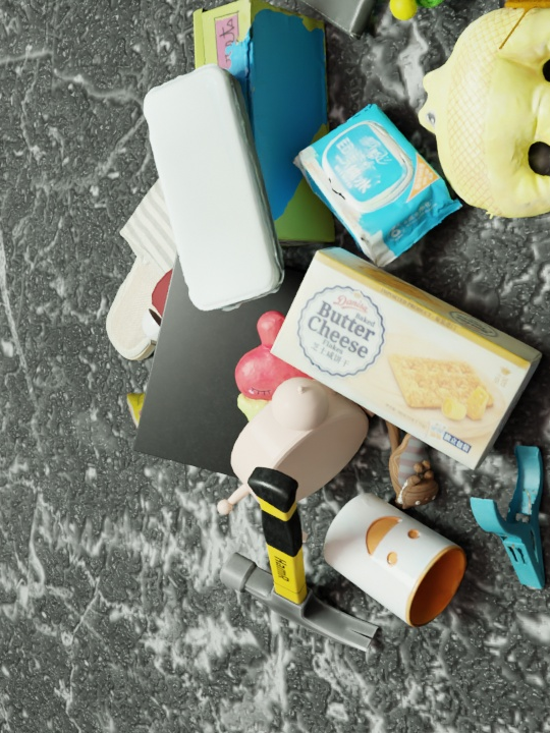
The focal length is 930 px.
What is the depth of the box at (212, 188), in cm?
83.1
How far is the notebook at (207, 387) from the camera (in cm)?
94.8
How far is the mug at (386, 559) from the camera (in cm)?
85.6
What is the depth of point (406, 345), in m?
0.78
